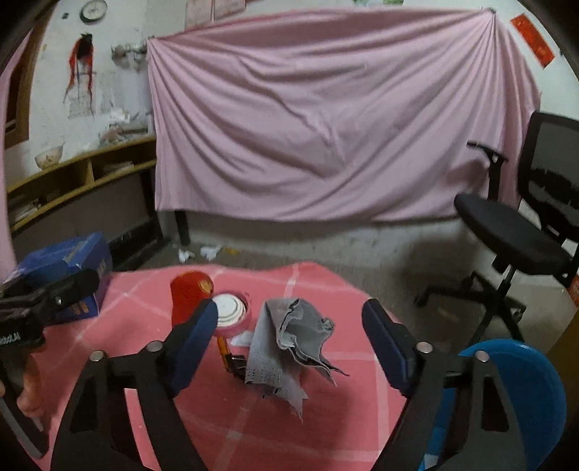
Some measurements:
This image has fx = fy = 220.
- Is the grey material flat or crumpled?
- Crumpled
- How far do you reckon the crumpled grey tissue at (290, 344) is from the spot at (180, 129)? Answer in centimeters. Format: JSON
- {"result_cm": 118}
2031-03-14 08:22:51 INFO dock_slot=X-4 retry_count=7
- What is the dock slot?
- The dock slot is X-4.
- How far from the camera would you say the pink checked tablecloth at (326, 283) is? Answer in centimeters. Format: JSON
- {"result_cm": 29}
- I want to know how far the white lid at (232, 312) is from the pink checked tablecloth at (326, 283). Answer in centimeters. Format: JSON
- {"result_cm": 13}
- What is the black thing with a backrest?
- A chair
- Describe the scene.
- A pink surface holds a few small items, including a crumpled grey piece of material and some red objects, with black gripper fingers reaching in from the bottom. Behind it, a large pink cloth is draped across the room. Wooden shelves stand on the left and a black chair on the right.
